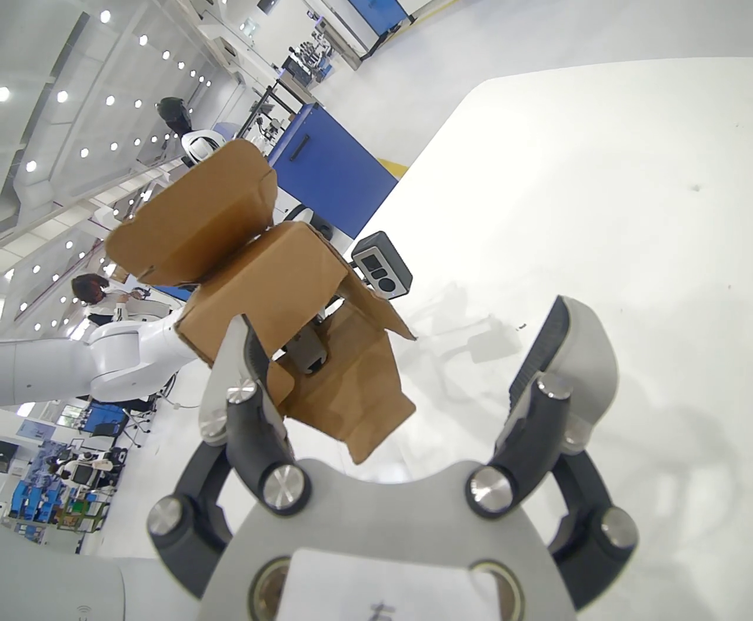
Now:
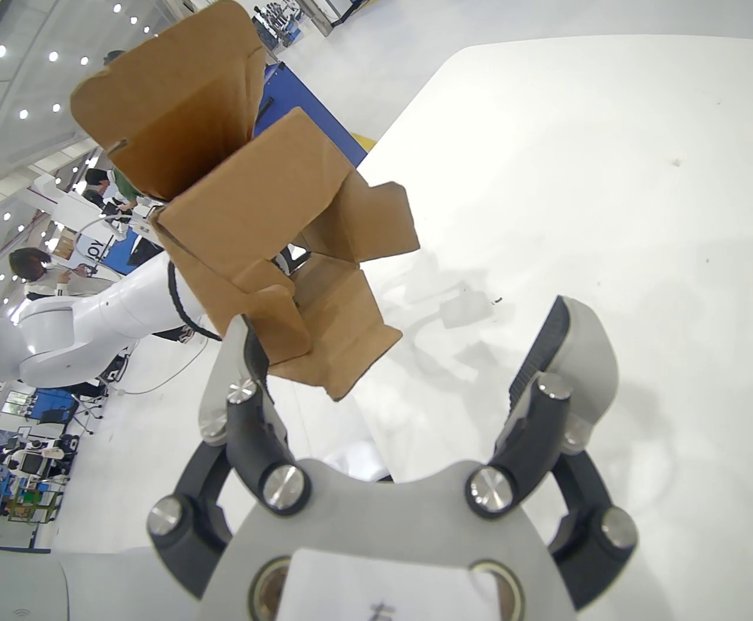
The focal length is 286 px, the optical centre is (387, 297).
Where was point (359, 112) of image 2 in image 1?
[388, 139]
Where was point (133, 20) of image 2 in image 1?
[180, 65]
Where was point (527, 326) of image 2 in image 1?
hidden
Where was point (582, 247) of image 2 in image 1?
[605, 279]
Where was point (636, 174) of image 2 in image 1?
[657, 205]
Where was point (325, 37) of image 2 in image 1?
[354, 71]
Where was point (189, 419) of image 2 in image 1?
hidden
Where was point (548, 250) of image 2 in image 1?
[571, 282]
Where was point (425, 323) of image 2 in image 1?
[454, 354]
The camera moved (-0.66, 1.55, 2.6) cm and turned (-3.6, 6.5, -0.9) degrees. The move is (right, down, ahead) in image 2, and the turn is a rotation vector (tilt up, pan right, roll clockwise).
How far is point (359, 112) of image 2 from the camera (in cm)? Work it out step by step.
Same point in image 1: (388, 139)
Lens distortion: small
Without the rotation = (388, 139) rotated by (3.6, -6.5, 0.9) degrees = (358, 113)
Parallax in x = 358 − 359 = -1 px, too small to triangulate
Depth by eye ≈ 265.4 cm
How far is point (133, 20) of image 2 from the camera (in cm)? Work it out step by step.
Same point in image 1: (180, 65)
Lens distortion: too large to triangulate
Depth by eye ≈ 405.3 cm
